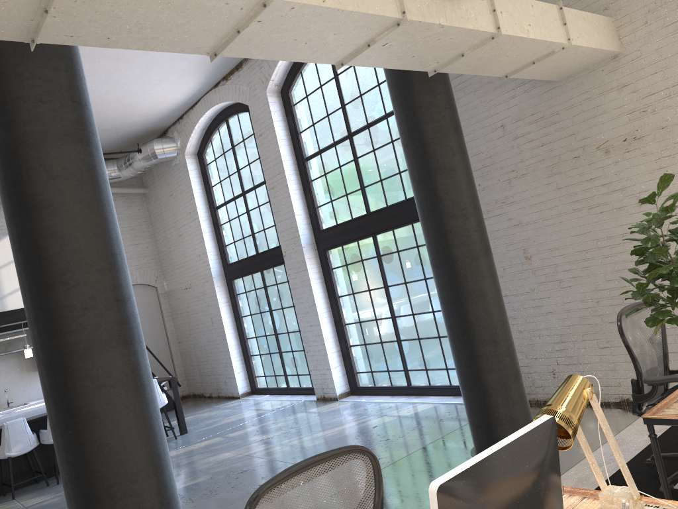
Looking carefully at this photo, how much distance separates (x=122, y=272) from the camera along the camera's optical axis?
3.06m

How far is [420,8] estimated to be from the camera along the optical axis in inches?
131

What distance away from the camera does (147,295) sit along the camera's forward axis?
499 inches

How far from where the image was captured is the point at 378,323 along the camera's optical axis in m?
8.20

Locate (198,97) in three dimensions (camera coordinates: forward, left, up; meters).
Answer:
(10.33, 2.48, 2.92)

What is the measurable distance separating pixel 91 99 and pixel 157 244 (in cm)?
414

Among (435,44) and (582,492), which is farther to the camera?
(435,44)

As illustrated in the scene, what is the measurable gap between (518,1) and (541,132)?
70.2 inches

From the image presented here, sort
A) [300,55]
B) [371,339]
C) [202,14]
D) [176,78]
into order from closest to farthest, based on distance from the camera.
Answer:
[202,14]
[300,55]
[371,339]
[176,78]

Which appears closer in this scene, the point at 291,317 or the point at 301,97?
the point at 301,97

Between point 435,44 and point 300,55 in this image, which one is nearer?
point 300,55

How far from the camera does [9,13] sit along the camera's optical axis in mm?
2309

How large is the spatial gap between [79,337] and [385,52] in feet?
7.91

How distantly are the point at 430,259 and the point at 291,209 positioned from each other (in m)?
4.14

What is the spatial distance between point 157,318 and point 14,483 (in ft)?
17.3

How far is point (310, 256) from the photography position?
880 cm

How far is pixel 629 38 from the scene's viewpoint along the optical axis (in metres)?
4.82

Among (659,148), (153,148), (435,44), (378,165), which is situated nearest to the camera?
(435,44)

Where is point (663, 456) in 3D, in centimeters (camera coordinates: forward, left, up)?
(378, -209, -124)

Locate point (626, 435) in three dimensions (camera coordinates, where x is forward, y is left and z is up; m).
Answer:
(4.60, -2.26, -1.34)

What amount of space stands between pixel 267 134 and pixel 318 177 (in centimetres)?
111

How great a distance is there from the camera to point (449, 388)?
23.9 ft

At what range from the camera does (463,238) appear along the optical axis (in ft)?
15.7
